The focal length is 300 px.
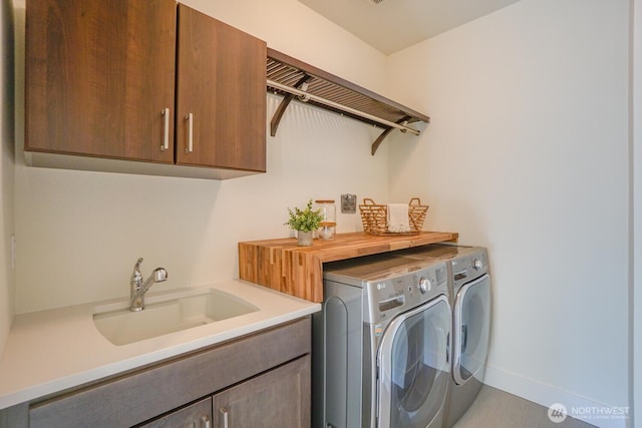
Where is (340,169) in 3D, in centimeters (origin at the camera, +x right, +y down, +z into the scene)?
(16, -36, 239)

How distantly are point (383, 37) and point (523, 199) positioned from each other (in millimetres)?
1711

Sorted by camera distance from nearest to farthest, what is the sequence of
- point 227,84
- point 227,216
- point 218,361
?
point 218,361
point 227,84
point 227,216

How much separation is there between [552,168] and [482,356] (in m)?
1.34

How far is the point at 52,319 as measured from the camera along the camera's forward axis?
1103mm

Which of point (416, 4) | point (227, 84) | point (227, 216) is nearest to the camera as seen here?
point (227, 84)

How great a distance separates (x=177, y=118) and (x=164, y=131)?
0.08 metres

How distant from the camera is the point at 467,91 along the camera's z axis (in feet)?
7.54

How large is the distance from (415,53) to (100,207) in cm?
264

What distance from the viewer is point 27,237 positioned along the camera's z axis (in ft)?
3.76

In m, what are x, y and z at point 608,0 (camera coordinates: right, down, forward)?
(1.68, -1.25, 1.73)

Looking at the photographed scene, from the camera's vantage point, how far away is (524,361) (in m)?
2.05

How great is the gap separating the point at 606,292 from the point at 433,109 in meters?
1.70

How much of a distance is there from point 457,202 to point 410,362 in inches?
55.5

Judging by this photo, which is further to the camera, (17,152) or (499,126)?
(499,126)

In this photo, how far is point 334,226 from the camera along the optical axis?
1.95m

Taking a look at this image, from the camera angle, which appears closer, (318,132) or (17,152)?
(17,152)

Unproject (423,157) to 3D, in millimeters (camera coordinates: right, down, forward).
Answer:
(888, -485, 2557)

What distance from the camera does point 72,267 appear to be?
1.24 m

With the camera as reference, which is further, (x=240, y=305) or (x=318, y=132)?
(x=318, y=132)

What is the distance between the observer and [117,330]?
1.27 metres

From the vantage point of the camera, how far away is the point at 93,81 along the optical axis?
3.14ft

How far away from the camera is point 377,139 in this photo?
265 cm
